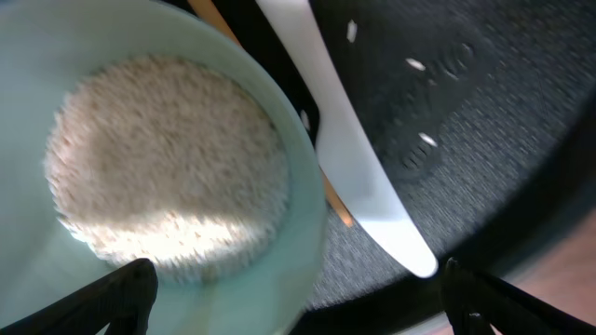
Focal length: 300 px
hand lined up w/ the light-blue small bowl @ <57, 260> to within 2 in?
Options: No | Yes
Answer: No
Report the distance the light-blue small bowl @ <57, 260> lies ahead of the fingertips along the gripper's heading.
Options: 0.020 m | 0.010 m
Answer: 0.020 m
